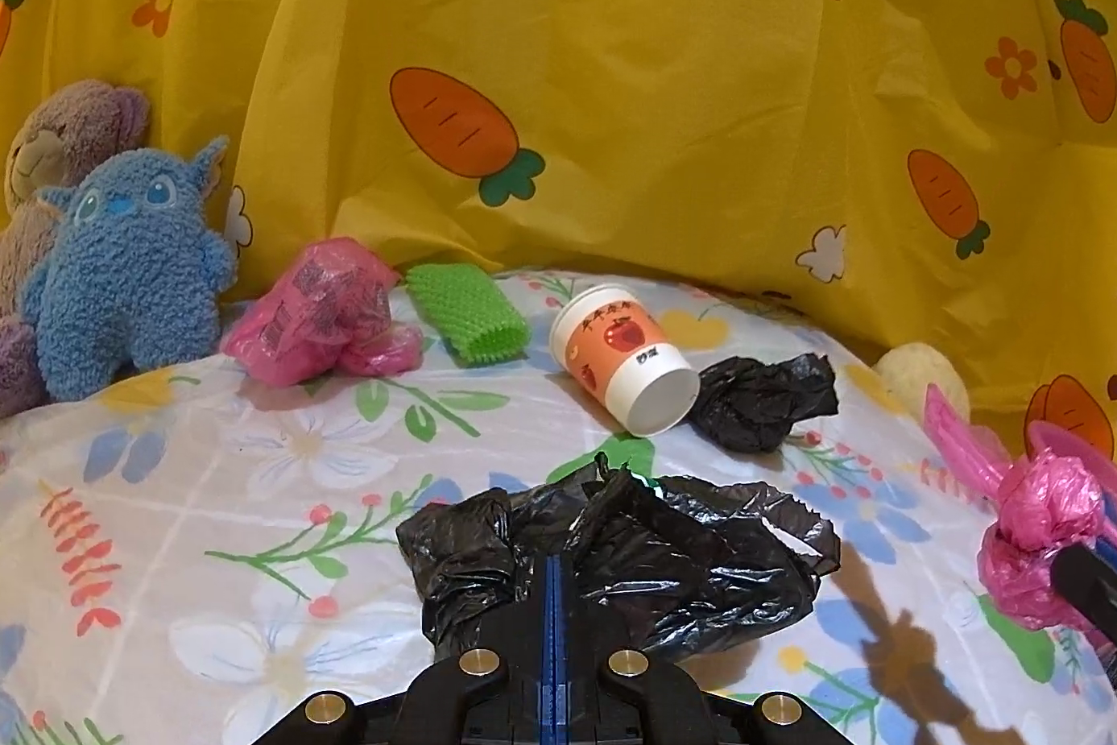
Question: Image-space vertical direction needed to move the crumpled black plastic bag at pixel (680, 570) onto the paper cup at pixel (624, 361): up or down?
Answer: Up.

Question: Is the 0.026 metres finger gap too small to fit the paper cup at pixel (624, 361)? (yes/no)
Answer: Yes.

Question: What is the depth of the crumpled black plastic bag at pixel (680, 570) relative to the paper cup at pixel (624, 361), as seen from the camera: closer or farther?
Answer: Closer.

